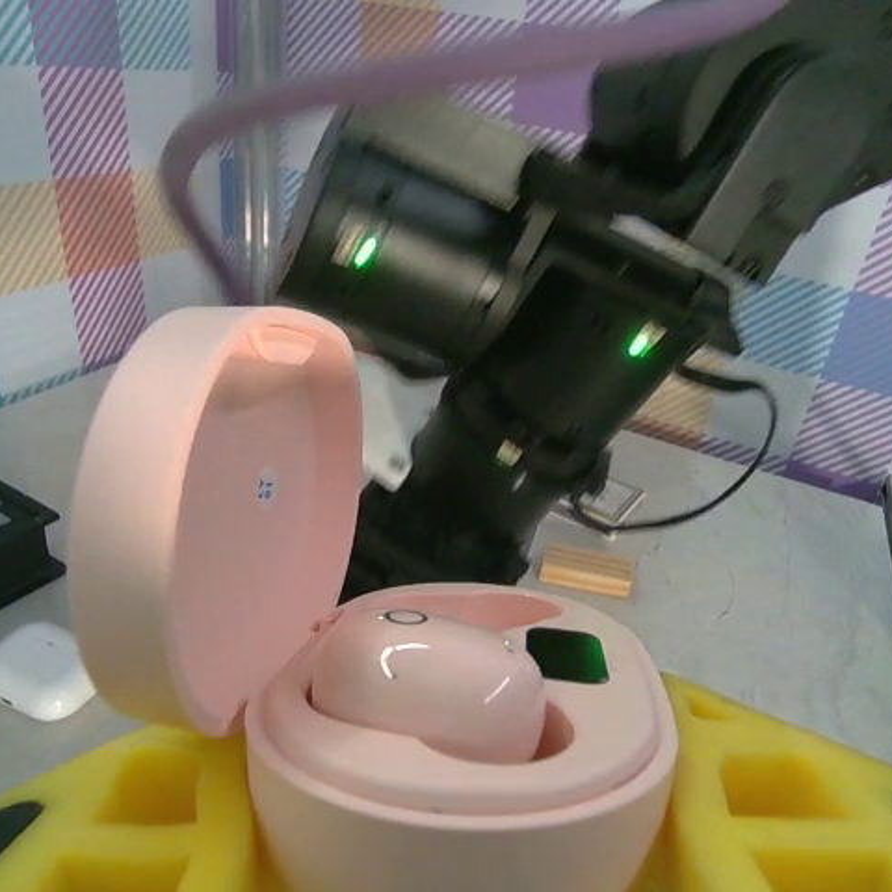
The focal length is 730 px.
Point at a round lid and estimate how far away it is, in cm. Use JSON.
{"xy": [222, 523], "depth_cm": 7.0}
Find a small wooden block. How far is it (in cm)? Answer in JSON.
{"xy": [588, 571], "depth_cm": 48.7}
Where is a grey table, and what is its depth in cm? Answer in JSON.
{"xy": [770, 595], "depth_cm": 51.2}
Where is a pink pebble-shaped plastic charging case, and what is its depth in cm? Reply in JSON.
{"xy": [435, 779], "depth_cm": 5.1}
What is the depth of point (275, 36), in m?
0.776
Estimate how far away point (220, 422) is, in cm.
6.8
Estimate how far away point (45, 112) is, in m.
0.604
